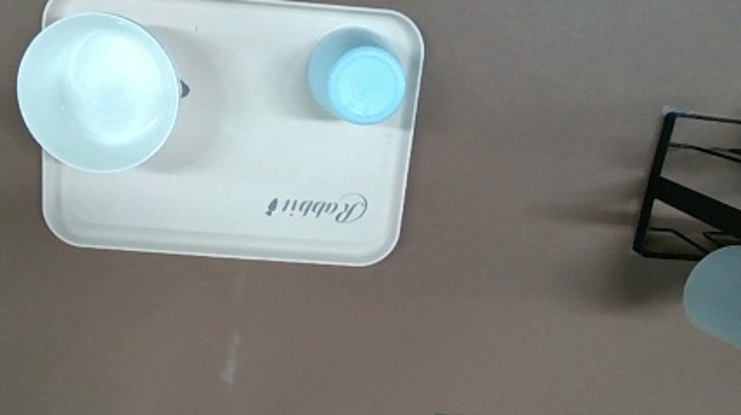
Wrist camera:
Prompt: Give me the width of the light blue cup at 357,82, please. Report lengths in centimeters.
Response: about 5.8 cm

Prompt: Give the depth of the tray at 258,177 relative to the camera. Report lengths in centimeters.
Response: about 57.4 cm

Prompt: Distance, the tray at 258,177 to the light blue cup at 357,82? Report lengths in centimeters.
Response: about 14.8 cm

